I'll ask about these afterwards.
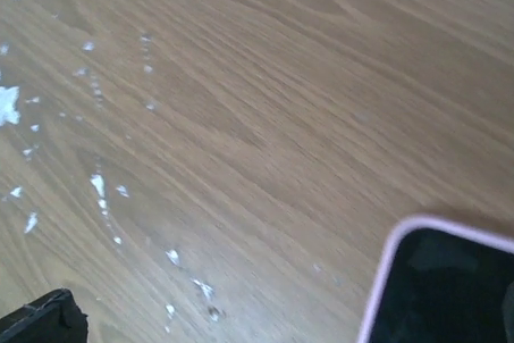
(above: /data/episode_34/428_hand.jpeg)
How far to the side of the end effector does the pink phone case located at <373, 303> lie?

Just about 3.2 centimetres right.

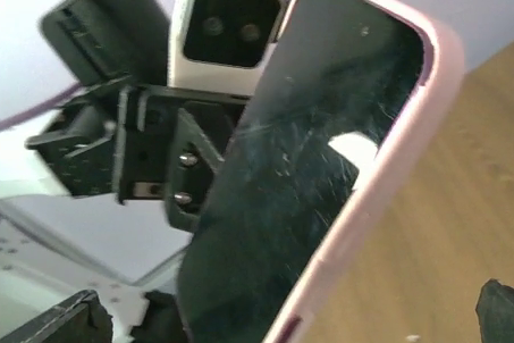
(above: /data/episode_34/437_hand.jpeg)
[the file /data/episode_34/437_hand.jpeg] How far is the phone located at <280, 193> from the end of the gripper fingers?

Estimated at 5.0 centimetres.

